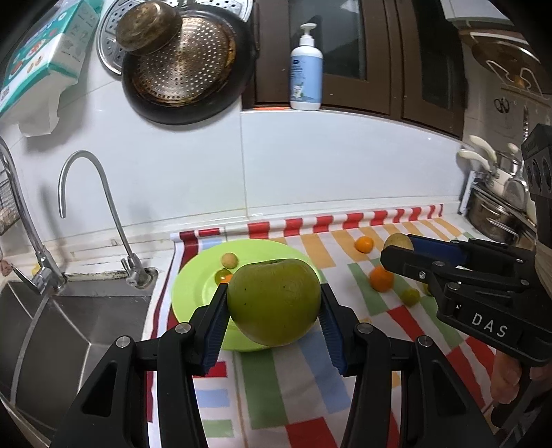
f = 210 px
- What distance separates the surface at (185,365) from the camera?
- around 0.058 m
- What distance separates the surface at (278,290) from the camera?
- around 0.090 m
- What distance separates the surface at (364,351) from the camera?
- around 0.066 m
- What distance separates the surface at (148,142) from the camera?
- around 0.302 m
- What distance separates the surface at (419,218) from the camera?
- around 0.490 m
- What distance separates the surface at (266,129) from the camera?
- around 0.339 m
